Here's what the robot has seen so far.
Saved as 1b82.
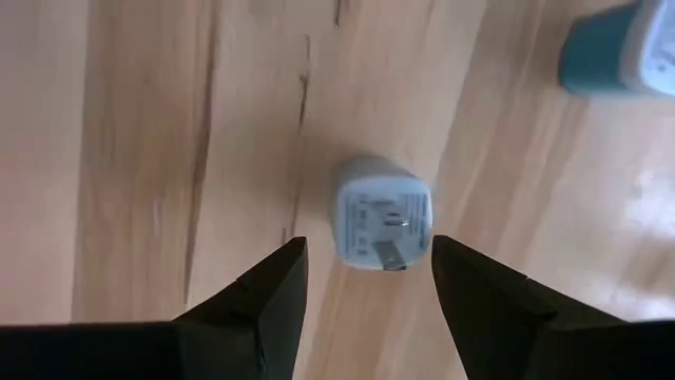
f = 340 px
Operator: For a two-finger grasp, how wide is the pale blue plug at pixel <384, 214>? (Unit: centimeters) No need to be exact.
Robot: 3 centimetres
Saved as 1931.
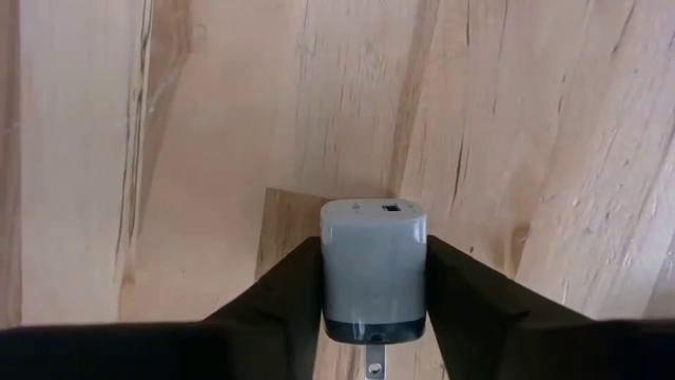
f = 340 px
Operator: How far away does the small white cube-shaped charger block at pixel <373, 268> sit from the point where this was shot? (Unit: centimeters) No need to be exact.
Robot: 9 centimetres
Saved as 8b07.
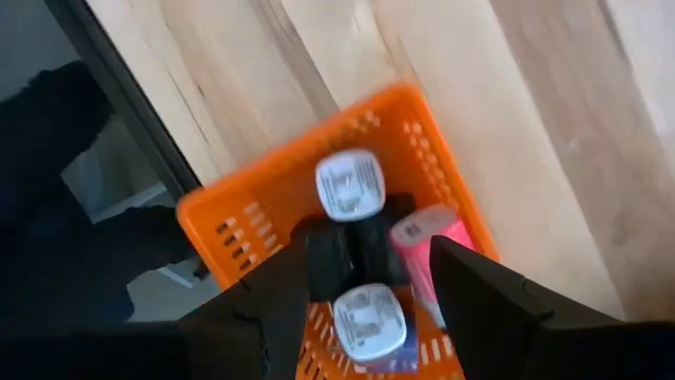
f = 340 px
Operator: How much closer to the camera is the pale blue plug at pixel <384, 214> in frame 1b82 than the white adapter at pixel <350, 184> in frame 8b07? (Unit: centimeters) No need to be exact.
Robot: 5 centimetres
